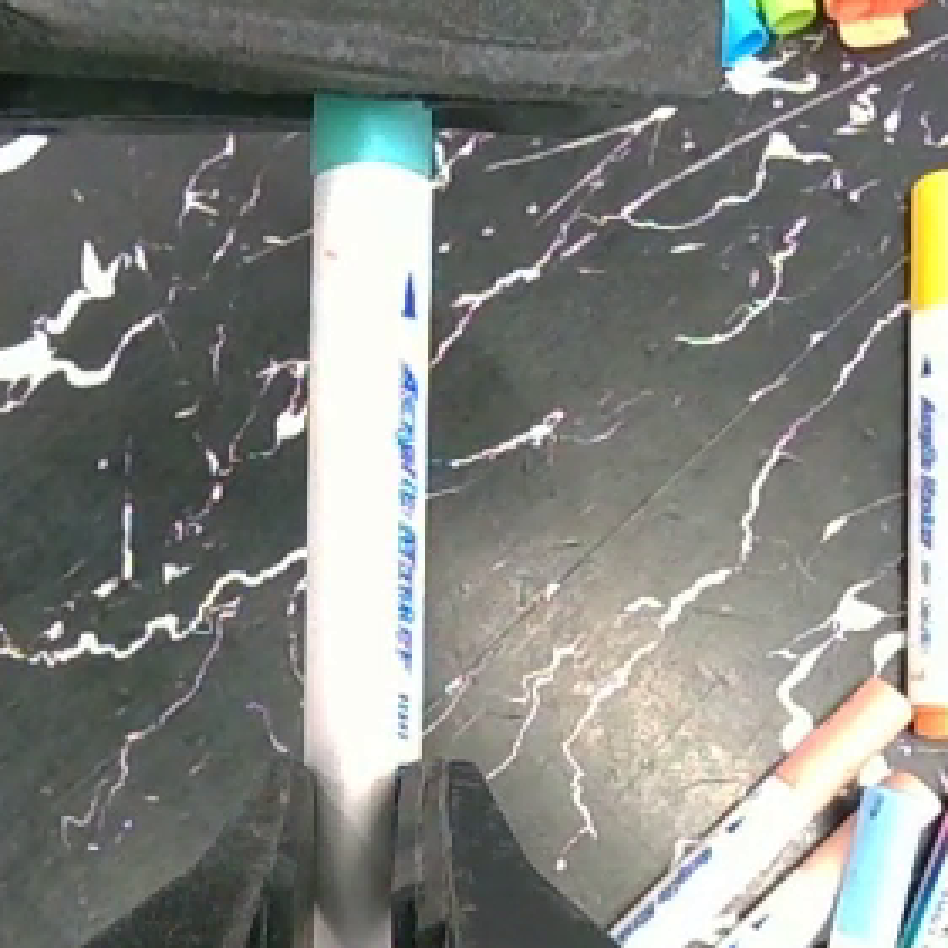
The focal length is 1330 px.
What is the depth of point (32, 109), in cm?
15.1
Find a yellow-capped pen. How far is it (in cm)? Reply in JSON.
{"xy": [936, 517], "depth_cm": 27.8}
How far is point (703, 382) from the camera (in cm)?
29.3
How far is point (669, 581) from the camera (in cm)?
28.9
